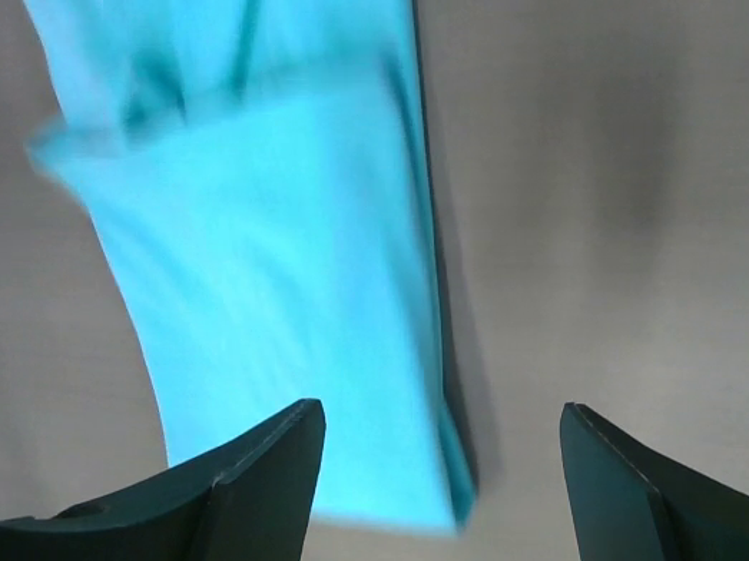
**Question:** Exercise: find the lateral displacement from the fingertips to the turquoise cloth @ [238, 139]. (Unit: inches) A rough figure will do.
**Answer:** left by 3 in

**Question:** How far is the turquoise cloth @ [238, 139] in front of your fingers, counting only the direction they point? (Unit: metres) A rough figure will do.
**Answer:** 0.14 m

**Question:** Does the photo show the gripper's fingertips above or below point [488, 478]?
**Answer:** above

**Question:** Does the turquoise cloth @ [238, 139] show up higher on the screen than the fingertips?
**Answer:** yes

